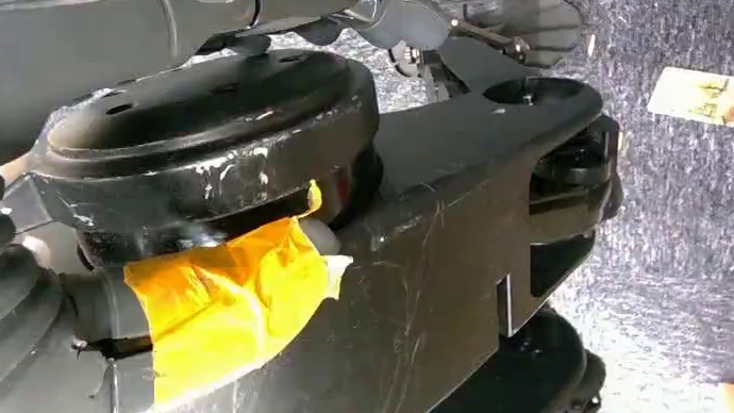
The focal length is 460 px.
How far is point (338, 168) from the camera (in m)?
0.138
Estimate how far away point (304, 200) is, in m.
0.134
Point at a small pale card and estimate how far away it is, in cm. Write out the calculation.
Pixel: (702, 96)
Edges: (699, 121), (706, 73)
Span in the image = √((706 − 699)² + (121 − 73)²) = 49 px
True span ≈ 5.9 cm
Depth = focal length × true span / span in the image = 460 × 5.9 / 49 = 55.4 cm
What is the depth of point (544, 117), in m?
0.211
